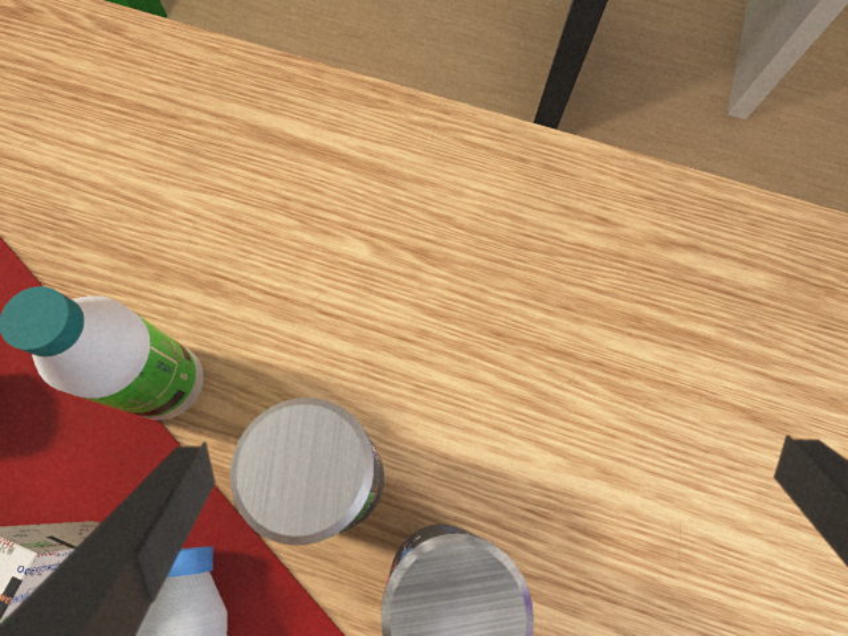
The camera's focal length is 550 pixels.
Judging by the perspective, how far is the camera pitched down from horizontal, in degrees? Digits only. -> 72
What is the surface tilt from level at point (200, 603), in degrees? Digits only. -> 52
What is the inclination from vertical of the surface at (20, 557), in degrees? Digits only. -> 88
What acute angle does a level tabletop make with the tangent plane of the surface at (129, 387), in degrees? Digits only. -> 90
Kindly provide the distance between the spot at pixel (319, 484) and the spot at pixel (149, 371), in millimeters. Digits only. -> 128
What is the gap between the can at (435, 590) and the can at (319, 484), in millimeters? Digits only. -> 27
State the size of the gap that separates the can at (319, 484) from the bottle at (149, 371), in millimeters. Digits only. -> 76
